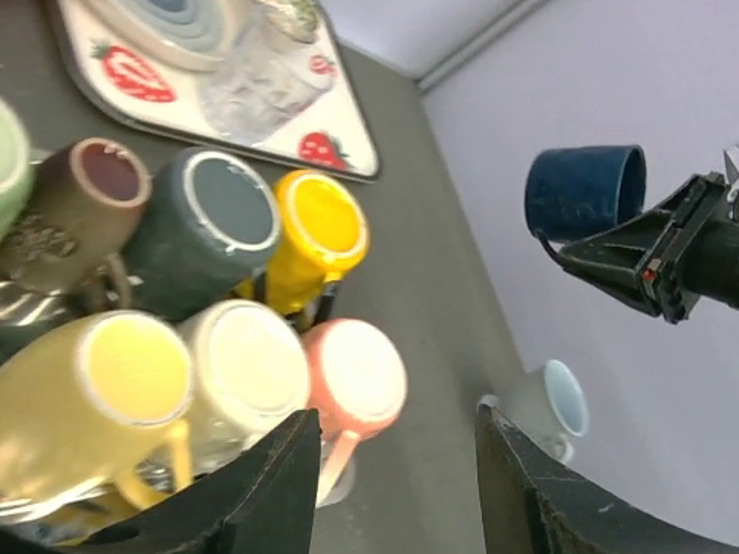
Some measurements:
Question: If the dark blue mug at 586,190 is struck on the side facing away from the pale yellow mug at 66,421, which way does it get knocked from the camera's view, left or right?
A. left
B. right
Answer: A

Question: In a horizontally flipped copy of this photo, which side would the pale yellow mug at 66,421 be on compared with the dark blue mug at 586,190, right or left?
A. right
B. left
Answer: A

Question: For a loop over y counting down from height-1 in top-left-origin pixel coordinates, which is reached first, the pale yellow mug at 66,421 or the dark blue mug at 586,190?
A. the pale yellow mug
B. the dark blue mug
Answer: A

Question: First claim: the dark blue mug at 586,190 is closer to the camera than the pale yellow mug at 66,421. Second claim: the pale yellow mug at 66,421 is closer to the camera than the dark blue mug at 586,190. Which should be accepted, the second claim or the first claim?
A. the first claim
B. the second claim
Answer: B

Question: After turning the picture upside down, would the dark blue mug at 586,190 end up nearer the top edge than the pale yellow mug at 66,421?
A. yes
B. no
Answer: B

